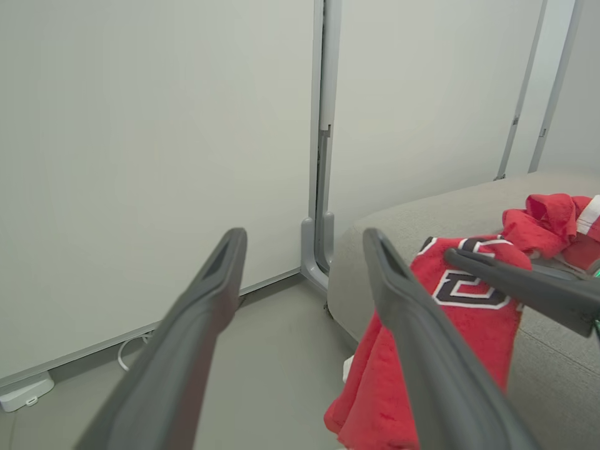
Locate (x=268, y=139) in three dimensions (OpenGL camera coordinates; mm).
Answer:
(-74, 207, -733)

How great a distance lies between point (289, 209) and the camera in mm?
847

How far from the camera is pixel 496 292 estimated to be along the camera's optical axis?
165mm

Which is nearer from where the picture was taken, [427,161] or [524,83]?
[427,161]

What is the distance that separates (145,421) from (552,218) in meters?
0.549

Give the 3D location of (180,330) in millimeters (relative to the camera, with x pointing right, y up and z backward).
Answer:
(-27, -24, -71)

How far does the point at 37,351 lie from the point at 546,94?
189.5 centimetres

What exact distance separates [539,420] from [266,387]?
0.507 meters

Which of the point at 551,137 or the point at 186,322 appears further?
the point at 551,137

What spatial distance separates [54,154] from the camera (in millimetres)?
521

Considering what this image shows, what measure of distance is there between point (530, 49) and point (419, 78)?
27.68 inches

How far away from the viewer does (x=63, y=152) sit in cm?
52.7

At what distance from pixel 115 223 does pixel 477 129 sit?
4.303ft

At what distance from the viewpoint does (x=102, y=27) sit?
49.1 centimetres

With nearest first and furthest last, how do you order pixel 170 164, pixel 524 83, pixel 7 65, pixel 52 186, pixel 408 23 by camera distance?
pixel 7 65 < pixel 52 186 < pixel 170 164 < pixel 408 23 < pixel 524 83

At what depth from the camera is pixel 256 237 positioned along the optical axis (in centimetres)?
81.7

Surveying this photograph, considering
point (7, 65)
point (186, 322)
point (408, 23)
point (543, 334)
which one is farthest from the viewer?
point (408, 23)

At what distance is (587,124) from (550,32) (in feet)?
1.339

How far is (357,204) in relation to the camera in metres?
0.999

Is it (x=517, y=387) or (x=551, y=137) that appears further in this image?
(x=551, y=137)

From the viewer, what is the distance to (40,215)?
0.543 metres

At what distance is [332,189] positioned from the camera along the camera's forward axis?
91.2 cm

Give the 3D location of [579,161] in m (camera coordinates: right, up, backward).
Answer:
(1.177, 0.267, -1.186)
